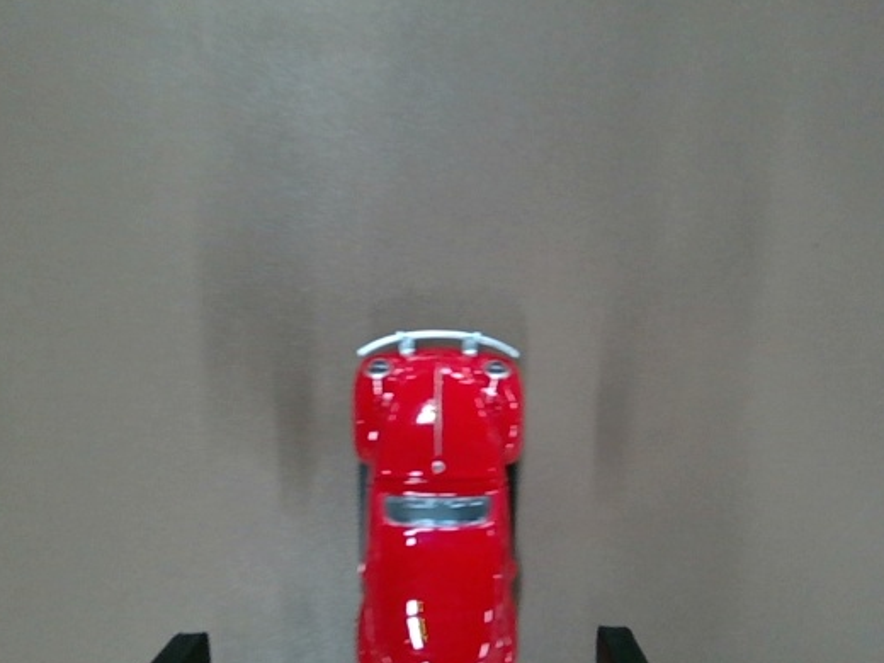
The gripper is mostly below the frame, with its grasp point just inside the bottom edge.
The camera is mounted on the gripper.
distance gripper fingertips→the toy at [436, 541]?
around 26 millimeters

